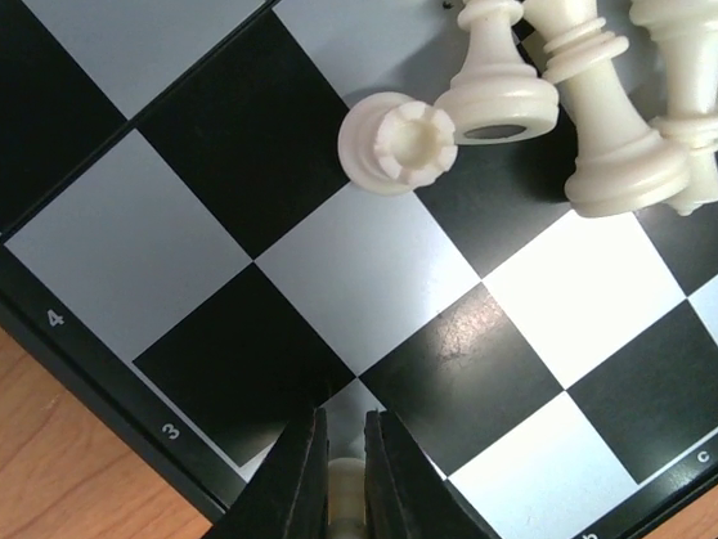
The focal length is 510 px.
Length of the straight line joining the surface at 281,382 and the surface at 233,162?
4.4 cm
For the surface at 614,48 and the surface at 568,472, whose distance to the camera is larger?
The surface at 568,472
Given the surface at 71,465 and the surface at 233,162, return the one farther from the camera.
The surface at 71,465
